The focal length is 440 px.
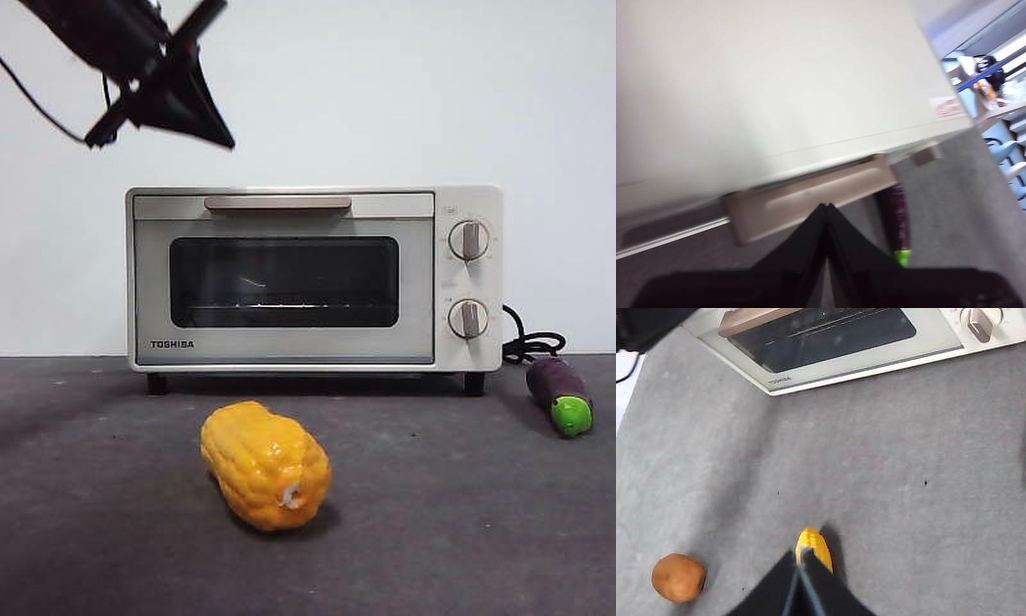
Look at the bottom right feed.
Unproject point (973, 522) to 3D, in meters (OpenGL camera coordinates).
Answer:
(0.146, -0.058, -0.429)

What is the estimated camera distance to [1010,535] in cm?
40.5

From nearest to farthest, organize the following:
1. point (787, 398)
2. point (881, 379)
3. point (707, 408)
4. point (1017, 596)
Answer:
1. point (1017, 596)
2. point (881, 379)
3. point (787, 398)
4. point (707, 408)

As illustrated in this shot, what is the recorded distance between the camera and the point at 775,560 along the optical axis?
0.559m

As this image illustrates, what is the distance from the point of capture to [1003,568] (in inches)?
15.60

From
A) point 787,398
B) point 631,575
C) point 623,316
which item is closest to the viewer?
point 623,316

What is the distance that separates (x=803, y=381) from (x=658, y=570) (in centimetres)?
32.9

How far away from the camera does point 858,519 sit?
509 mm

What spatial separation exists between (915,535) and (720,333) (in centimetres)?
30.9

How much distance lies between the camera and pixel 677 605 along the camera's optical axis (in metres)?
0.636

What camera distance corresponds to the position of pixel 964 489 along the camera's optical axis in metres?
0.450

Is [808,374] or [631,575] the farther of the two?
[631,575]

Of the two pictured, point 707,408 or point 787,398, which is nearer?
point 787,398

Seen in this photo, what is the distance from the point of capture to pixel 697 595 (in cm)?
60.9

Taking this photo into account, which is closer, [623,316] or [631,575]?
[623,316]

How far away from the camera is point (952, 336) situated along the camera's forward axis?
0.462 metres

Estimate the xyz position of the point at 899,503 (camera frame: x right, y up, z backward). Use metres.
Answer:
(0.085, -0.046, -0.486)

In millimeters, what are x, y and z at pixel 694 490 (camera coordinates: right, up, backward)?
(-209, -48, -726)

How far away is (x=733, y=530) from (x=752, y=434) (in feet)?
0.524

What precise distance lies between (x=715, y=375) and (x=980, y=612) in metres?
0.636

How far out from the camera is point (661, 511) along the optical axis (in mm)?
760

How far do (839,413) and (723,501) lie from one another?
0.227 m

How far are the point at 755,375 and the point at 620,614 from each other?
17.70 inches
